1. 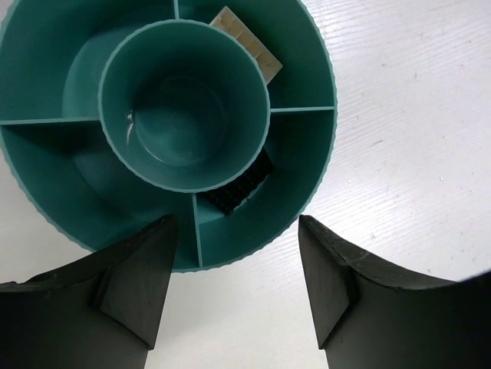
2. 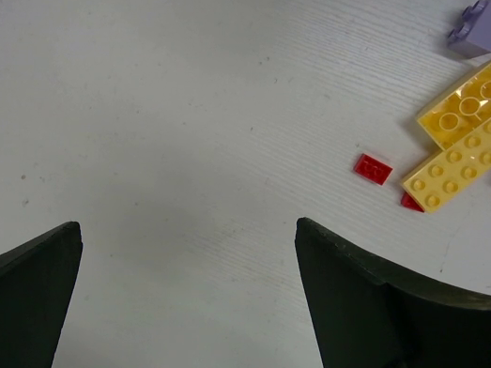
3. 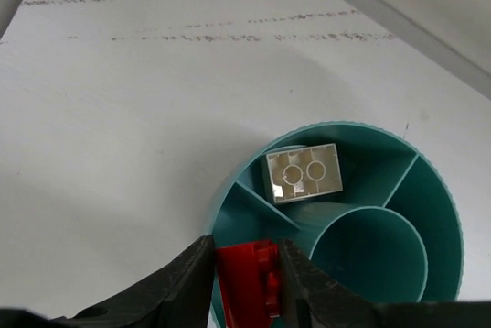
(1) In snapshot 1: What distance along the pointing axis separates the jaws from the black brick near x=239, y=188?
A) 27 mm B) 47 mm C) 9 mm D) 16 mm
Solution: B)
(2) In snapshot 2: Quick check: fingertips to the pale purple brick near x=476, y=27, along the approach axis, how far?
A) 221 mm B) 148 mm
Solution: B)
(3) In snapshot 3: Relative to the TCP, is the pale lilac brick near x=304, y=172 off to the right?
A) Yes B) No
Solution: A)
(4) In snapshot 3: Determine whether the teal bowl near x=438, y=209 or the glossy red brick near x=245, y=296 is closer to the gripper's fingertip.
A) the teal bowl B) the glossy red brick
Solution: B)
